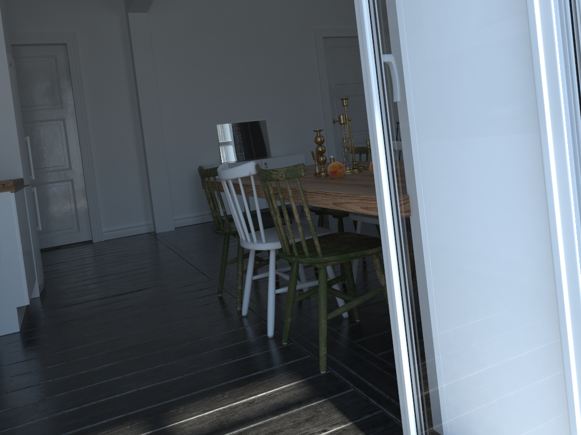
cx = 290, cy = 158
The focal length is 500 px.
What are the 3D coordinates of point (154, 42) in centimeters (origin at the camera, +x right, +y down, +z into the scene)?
(-170, -144, 623)

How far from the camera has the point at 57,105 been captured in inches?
229

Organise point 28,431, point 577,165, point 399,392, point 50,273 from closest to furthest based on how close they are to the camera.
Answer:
point 577,165 → point 399,392 → point 28,431 → point 50,273

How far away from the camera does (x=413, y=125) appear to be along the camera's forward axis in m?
15.3

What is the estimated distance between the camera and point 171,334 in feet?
8.42

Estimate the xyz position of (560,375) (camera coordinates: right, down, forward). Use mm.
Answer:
(7437, 5985, 13744)

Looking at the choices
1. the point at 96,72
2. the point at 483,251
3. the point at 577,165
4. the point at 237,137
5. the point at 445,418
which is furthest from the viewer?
the point at 483,251

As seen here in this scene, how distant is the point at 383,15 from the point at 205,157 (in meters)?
11.2

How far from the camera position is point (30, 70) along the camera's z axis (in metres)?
5.71

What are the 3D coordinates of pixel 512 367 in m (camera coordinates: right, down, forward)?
(6.16, 5.83, 13.85)

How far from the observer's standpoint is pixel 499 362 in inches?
547

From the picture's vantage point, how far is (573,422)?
33.2 inches

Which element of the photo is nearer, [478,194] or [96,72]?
[96,72]

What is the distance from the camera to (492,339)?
46.4 ft

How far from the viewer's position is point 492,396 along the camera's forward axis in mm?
13444

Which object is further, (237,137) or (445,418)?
(445,418)

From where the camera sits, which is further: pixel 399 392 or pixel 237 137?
pixel 237 137

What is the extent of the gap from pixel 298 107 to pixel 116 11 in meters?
2.66

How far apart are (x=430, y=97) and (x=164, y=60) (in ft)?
35.8

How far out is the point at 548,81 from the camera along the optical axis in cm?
81

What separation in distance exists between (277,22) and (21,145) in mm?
4104

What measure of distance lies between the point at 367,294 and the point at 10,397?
1.53 meters

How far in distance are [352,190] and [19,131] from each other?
298cm
